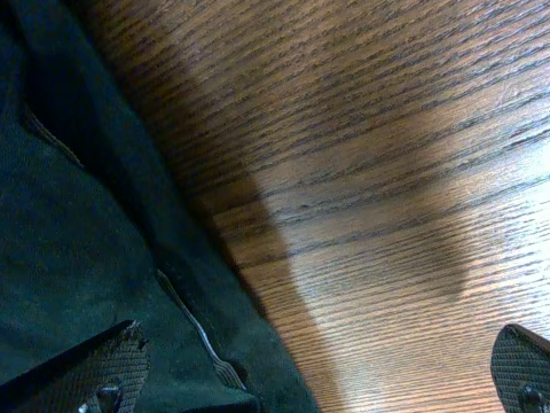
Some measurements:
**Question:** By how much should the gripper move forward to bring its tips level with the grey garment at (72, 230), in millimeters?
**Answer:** 33 millimeters from the fingertips.

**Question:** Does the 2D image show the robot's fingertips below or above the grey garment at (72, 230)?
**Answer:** The robot's fingertips appear below the grey garment at (72, 230) in the 2D image.

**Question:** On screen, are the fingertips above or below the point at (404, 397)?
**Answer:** In the image, the fingertips are above the point at (404, 397).

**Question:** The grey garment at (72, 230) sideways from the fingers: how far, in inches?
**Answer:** Just about 3.2 inches left.

